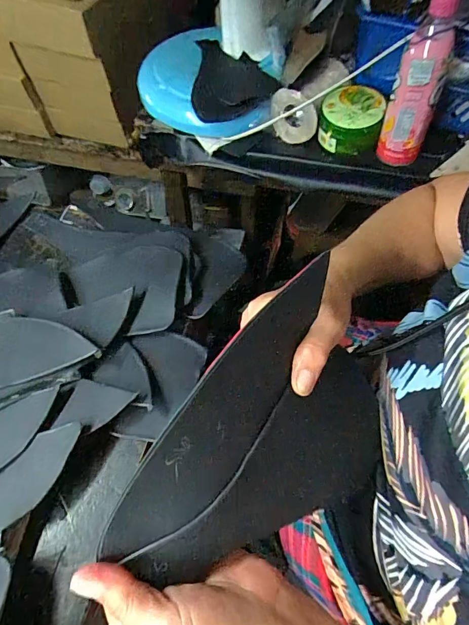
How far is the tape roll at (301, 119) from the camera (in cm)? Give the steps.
Edges: (293, 89), (293, 145)
Real size ≈ 9.1 cm
Size in pixels = 145 - 89 = 56 px
Focal length ≈ 390 px
Distance = focal length × real size / size in pixels = 390 × 9.1 / 56 = 63.4 cm
